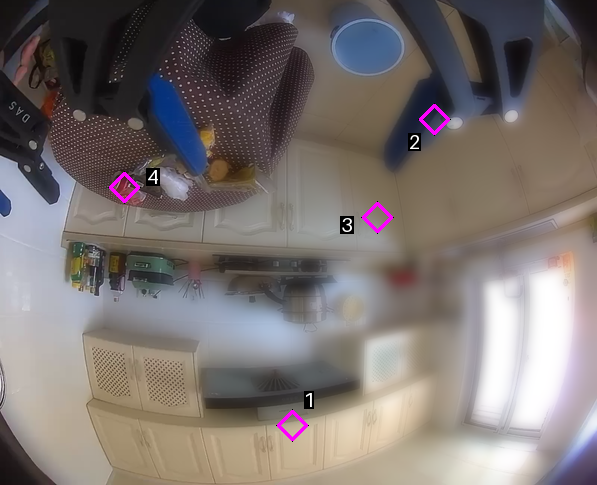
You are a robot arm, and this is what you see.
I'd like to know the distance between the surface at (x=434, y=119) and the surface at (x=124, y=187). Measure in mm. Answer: 580
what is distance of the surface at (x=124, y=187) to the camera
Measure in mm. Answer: 421
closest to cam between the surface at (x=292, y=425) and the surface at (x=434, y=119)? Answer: surface at (x=434, y=119)
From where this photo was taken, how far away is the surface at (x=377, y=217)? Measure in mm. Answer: 1347
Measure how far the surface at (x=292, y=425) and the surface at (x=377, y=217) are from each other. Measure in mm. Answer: 1358
